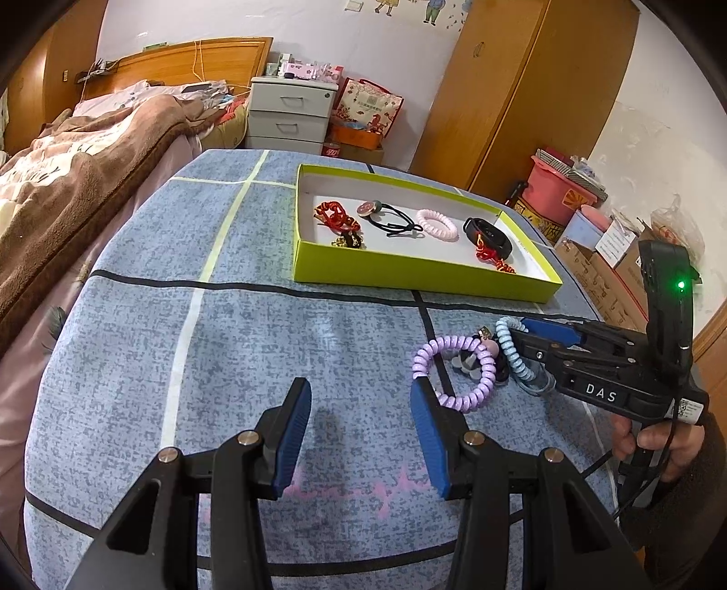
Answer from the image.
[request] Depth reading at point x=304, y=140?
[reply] 44.6in.
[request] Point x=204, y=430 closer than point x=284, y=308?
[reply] Yes.
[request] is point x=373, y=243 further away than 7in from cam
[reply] Yes.
